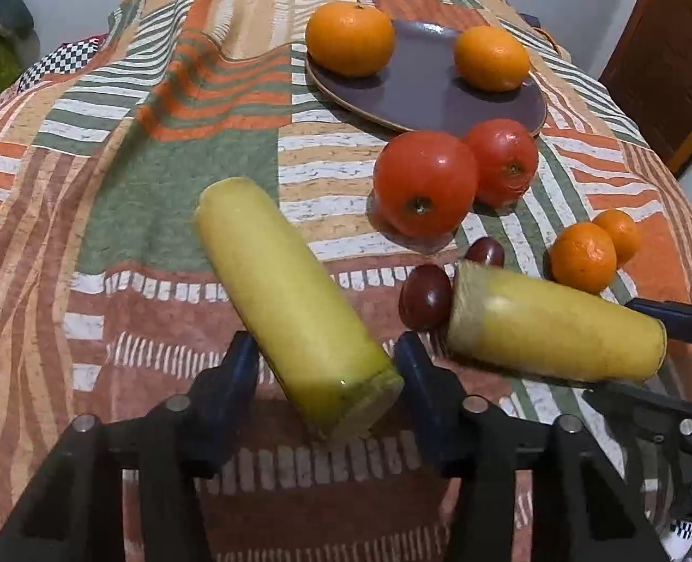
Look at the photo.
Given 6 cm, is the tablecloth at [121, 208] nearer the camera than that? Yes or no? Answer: No.
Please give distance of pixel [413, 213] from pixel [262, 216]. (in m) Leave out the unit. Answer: 0.061
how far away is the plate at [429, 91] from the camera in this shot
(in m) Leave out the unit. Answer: 0.216
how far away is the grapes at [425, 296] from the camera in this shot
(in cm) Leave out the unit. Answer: 12.4
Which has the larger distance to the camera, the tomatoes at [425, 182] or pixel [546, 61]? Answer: pixel [546, 61]
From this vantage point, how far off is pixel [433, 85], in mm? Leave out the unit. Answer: 220
